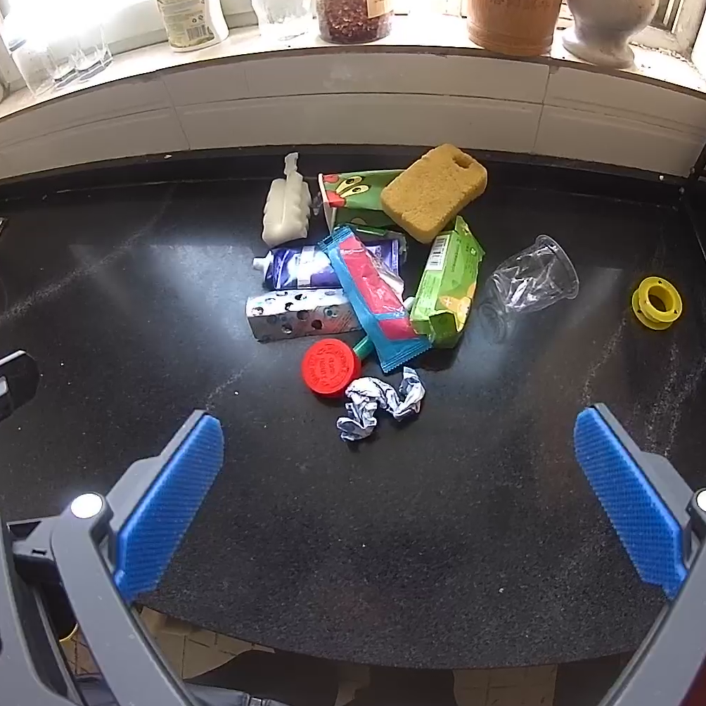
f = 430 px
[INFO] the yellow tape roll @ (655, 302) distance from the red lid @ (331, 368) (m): 0.342
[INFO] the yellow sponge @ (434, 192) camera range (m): 0.399
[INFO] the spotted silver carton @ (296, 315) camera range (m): 0.393
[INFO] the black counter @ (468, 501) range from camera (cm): 32.0
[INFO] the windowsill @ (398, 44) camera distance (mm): 384
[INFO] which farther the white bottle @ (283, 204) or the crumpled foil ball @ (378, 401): white bottle
